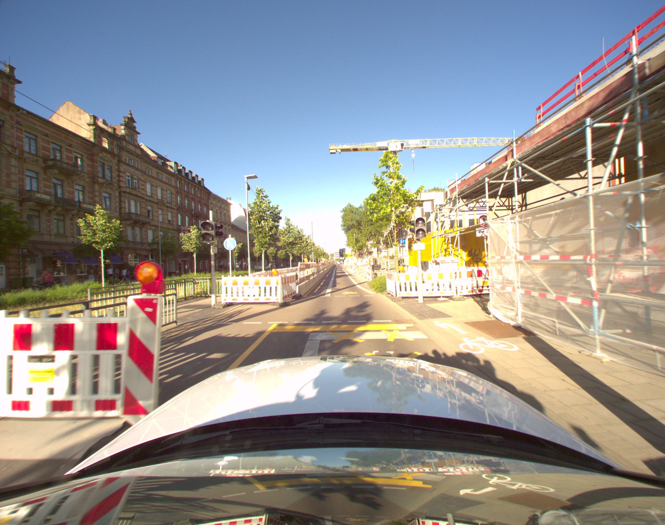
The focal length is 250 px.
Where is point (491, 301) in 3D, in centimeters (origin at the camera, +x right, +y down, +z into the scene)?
(384, 99, 618)

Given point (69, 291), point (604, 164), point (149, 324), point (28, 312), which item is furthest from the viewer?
point (69, 291)

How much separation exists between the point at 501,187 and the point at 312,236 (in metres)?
40.9

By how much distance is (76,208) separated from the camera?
28.7m

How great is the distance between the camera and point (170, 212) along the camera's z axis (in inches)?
1761

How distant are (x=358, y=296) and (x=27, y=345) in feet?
31.7

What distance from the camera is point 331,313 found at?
7529mm

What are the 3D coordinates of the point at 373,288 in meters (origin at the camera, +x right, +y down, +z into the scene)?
(1.98, 1.43, 13.38)

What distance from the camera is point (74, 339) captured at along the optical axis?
7.98 ft

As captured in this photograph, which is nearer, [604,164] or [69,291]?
[604,164]

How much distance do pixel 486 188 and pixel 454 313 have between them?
3.34 meters

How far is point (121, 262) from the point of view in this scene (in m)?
33.1

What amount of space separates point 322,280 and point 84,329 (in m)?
20.0

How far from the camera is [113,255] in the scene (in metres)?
32.6

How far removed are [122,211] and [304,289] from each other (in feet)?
120

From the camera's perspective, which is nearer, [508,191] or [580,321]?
[580,321]

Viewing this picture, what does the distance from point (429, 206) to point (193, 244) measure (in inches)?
993

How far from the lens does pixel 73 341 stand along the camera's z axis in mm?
2416

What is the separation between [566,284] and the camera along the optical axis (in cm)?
406

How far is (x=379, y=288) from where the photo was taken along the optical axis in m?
12.6

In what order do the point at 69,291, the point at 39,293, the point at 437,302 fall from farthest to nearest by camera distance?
1. the point at 69,291
2. the point at 39,293
3. the point at 437,302

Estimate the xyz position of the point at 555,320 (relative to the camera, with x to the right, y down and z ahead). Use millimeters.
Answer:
(3806, 1031, 4348)

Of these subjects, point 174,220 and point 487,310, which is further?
point 174,220
